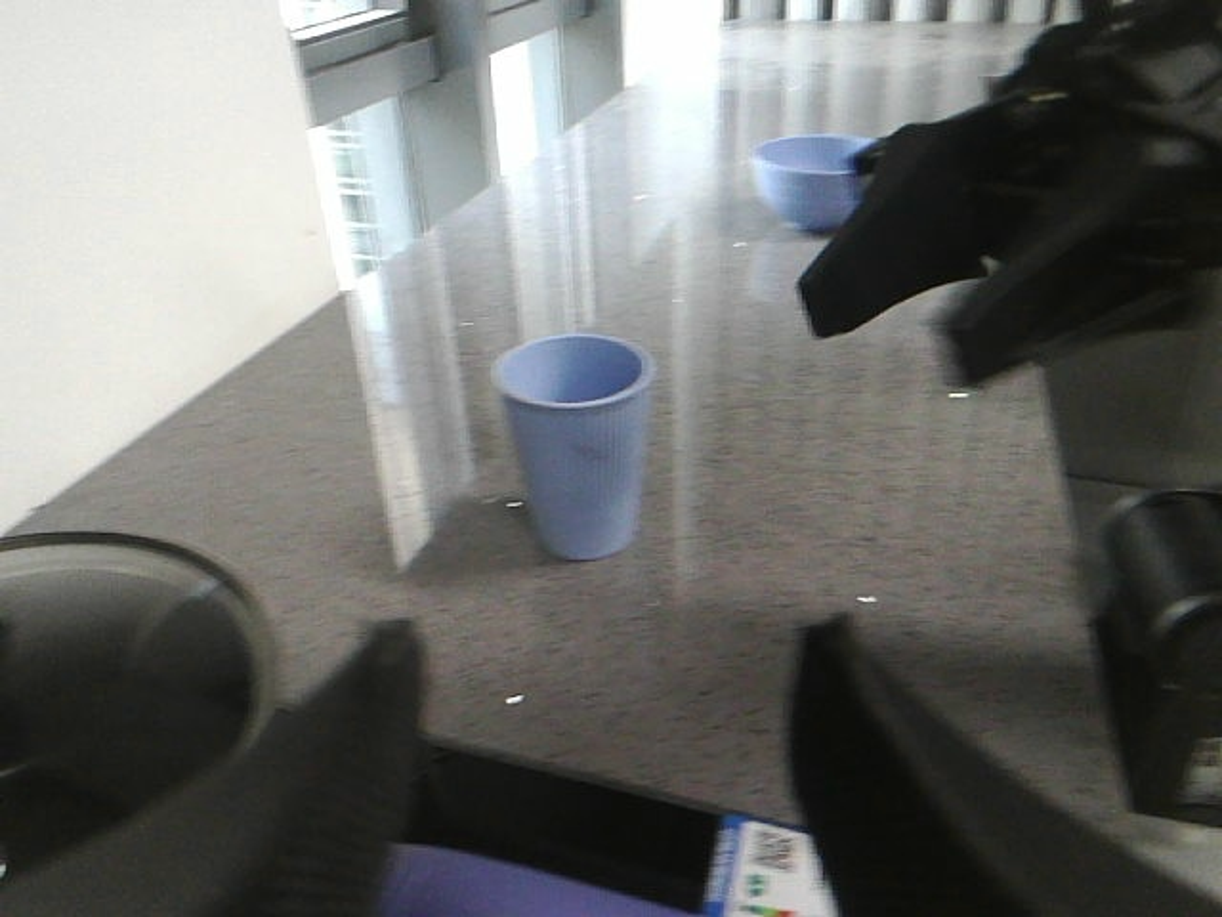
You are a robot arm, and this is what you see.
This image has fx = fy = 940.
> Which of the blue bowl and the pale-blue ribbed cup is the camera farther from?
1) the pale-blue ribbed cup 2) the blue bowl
2) the blue bowl
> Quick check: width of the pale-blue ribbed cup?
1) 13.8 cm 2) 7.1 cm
2) 7.1 cm
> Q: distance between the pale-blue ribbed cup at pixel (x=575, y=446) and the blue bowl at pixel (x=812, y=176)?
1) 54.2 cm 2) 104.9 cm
1) 54.2 cm
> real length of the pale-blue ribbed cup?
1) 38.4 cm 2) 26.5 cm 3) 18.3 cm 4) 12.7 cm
4) 12.7 cm
